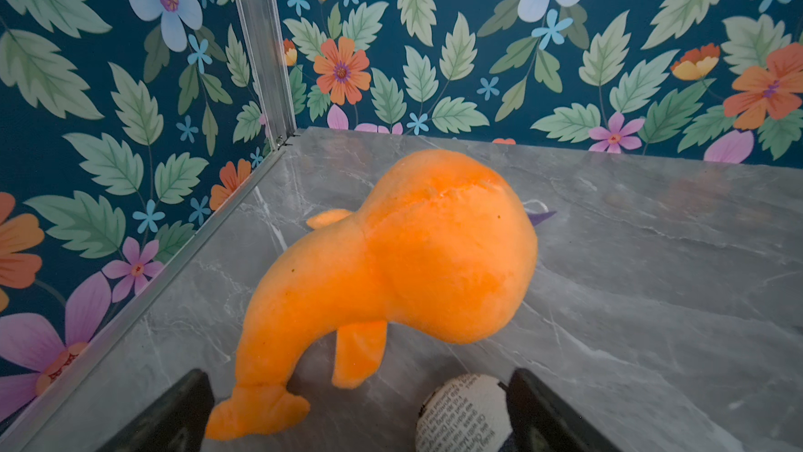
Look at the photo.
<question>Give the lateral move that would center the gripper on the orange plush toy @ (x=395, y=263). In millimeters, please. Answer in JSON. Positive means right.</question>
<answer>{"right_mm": 17}</answer>
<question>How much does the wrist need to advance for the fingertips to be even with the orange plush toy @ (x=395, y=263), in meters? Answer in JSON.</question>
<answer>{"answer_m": 0.080}</answer>
